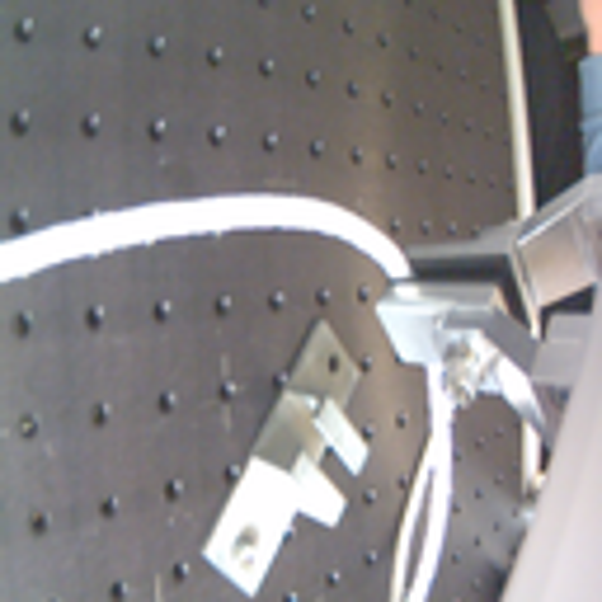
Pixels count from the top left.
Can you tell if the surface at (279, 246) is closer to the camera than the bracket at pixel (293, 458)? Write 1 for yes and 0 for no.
0
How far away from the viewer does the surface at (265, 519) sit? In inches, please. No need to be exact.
That's 8 in.
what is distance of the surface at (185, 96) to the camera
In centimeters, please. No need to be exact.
I'd estimate 19 cm.
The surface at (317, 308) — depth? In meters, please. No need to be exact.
0.23 m from the camera.
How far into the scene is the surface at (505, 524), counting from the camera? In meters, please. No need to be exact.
Maybe 0.33 m.
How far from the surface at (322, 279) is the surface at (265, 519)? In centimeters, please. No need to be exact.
About 8 cm apart.
